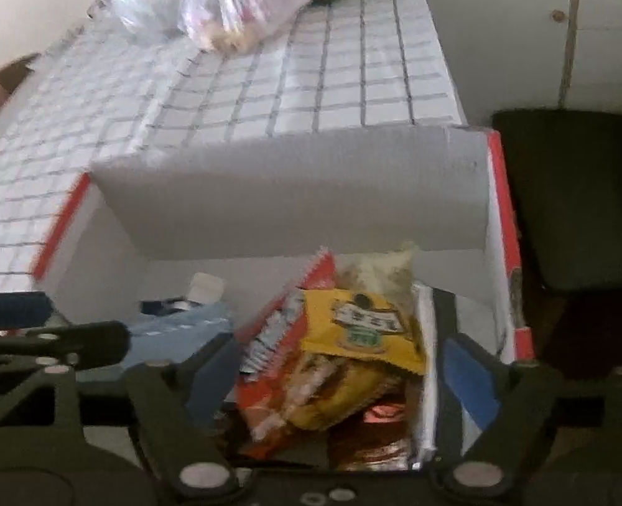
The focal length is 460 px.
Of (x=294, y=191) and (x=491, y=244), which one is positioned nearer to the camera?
(x=491, y=244)

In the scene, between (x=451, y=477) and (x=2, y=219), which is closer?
(x=451, y=477)

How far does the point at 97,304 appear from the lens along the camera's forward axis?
30.9 cm

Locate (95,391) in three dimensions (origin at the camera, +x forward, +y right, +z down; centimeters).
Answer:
(8.1, -4.2, 2.7)

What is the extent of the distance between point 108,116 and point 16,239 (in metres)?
0.21

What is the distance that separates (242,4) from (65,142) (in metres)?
0.29

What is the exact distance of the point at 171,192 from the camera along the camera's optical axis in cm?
30.7

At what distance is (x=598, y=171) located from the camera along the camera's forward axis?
2.328 feet

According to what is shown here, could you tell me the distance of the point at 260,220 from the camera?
12.53 inches

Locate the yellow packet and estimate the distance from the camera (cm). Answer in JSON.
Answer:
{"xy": [363, 327], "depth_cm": 20.9}

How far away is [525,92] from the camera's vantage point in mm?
803

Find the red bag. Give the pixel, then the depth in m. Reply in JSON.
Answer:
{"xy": [278, 358], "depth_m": 0.249}

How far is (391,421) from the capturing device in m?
0.21

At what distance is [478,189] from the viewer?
0.868ft

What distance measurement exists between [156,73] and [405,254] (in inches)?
19.62

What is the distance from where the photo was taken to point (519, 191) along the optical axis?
0.72m

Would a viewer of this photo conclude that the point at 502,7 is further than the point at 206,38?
Yes

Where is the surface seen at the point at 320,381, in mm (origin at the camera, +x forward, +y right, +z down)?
(215, 4, 61)
